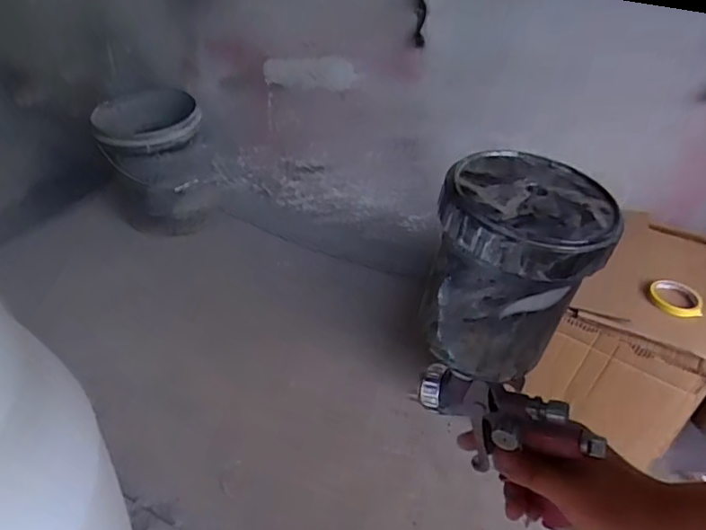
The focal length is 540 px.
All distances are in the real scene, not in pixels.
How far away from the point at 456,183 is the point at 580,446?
0.214m

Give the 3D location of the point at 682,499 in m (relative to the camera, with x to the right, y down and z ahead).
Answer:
(0.227, 0.162, 0.370)

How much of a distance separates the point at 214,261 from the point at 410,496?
1147mm

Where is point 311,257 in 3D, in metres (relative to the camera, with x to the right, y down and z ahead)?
(-0.136, -0.025, 1.745)

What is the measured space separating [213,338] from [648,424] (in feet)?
4.873

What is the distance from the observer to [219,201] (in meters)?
1.828

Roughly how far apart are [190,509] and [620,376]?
2.949 ft

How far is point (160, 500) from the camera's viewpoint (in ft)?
3.570

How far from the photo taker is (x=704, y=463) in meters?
1.129

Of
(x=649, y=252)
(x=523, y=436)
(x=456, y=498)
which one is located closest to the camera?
(x=523, y=436)

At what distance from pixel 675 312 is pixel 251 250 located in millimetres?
1298

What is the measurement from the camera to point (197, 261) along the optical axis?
6.523 ft

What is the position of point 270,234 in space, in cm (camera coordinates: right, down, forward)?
(-27.9, -10.5, 181.7)

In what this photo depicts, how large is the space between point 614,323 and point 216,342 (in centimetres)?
145.8

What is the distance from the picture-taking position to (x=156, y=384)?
2.230 metres

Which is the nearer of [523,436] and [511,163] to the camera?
[511,163]

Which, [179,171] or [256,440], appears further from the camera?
[179,171]

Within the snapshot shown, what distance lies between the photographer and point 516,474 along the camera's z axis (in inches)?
15.19

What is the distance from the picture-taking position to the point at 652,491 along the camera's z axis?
0.374 meters

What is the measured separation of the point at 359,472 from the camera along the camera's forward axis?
43.70 inches

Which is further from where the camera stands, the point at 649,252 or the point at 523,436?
the point at 649,252

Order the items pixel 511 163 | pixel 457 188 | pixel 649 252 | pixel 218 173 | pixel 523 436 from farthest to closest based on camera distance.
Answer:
pixel 218 173
pixel 649 252
pixel 523 436
pixel 511 163
pixel 457 188

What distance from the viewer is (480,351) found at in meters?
0.323
